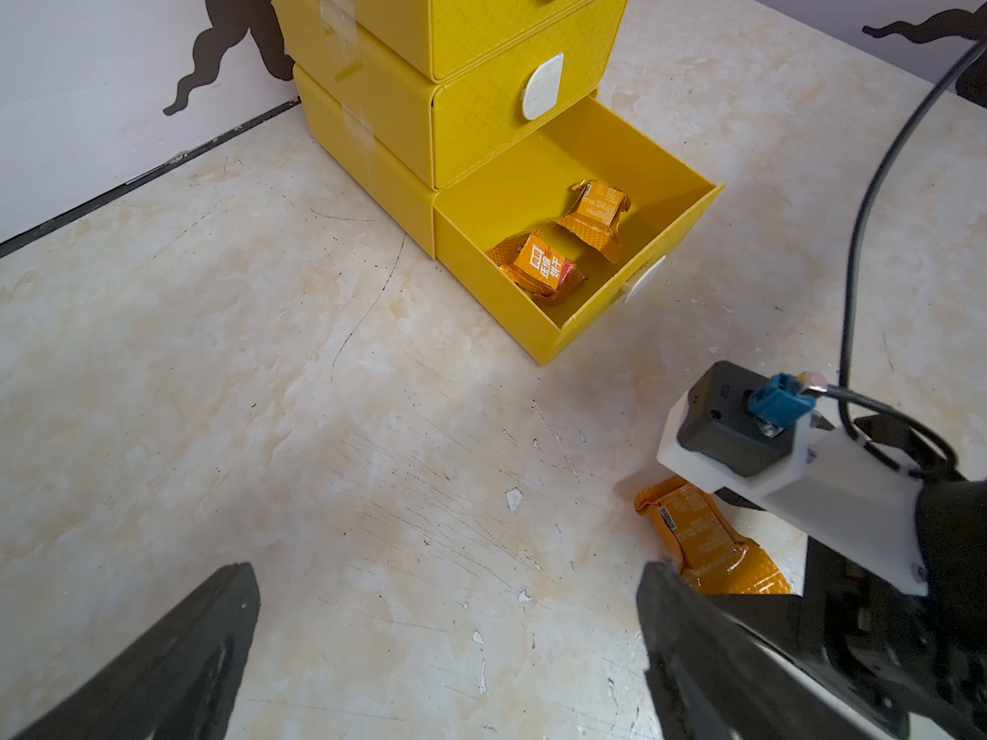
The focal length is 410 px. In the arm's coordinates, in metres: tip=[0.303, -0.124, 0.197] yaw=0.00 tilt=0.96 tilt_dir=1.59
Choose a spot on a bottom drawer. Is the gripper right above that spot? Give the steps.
Bottom drawer: at (481, 276)
Spot straight below the gripper: (446, 590)
Error right in the image ≈ 0.030 m
Error up in the image ≈ 0.196 m
Image right, in the arm's axes = (cos(yaw), sin(yaw)) = (cos(0.00), sin(0.00)) = (1.000, 0.000)
Image up, in the arm's axes = (-sin(yaw), cos(yaw)) = (0.000, 1.000)
Move = error right × image right + error up × image up = 0.030 × (1.000, 0.000) + 0.196 × (0.000, 1.000) = (0.030, 0.196) m
New position = tip + move = (0.303, -0.124) + (0.030, 0.196) = (0.333, 0.072) m
Length of the move = √(0.030² + 0.196²) = 0.198 m
Lined up (within 0.02 m)? 0.198 ≥ 0.02, so no
